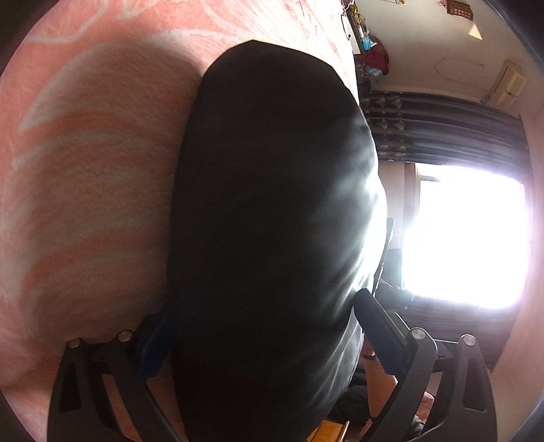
closest to cam between the surface at (374, 124) and the folded pants near (272, 217)?

The folded pants near (272, 217)

closest to cam between the surface at (275, 181) and the surface at (413, 221)?

The surface at (275, 181)

closest to cam between the surface at (270, 184) and the surface at (394, 130)?

The surface at (270, 184)

Quick one: depth of the surface at (299, 226)?

7.7 cm

depth from camera for the surface at (189, 96)

8.8 cm

